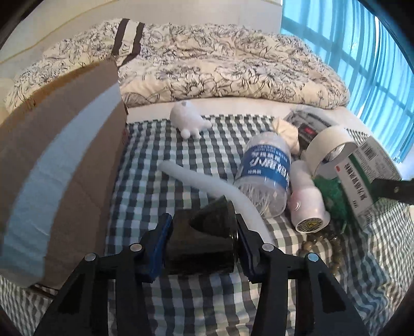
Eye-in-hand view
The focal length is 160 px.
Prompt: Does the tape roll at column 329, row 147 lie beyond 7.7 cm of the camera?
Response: yep

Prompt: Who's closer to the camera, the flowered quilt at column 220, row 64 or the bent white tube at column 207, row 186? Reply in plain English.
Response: Of the flowered quilt at column 220, row 64 and the bent white tube at column 207, row 186, the camera is closer to the bent white tube.

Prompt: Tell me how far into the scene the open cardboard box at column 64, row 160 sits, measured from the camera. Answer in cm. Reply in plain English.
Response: The open cardboard box at column 64, row 160 sits 7.9 cm from the camera.

